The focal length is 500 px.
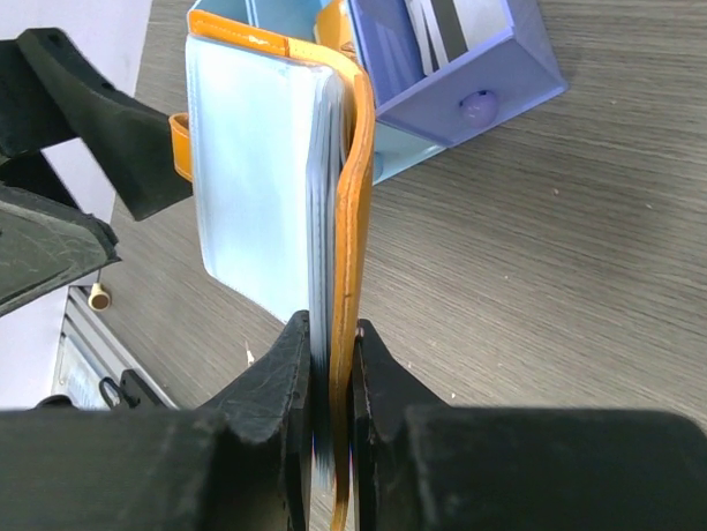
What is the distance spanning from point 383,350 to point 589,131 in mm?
201

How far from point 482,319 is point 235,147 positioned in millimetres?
183

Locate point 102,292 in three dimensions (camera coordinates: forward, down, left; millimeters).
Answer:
(612, 34, 313)

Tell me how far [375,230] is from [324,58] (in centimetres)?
21.2

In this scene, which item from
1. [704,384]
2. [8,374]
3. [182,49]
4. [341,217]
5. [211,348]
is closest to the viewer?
[341,217]

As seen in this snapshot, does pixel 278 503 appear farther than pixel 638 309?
No

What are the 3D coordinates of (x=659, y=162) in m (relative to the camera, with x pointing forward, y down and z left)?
(0.234, -0.048, -0.142)

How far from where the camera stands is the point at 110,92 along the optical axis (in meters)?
0.23

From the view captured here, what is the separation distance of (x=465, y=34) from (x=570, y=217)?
116 millimetres

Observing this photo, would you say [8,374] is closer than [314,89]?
No

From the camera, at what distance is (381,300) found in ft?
1.11

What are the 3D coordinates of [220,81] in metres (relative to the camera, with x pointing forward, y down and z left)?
(0.156, -0.058, 0.042)

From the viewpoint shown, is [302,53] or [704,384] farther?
[704,384]

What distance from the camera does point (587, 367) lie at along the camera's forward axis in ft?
0.82

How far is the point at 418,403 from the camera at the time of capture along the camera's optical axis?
84 millimetres

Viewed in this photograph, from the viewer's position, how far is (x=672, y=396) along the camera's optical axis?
0.746 ft

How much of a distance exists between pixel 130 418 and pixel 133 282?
595 millimetres

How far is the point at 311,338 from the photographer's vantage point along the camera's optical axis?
0.11 meters

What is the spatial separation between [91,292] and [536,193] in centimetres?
55.3

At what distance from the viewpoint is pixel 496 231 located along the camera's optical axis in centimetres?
28.5

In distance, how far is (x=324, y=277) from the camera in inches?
4.30

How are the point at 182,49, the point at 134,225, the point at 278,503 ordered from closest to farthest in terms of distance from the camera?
the point at 278,503 → the point at 182,49 → the point at 134,225

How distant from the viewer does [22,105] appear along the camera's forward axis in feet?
0.72
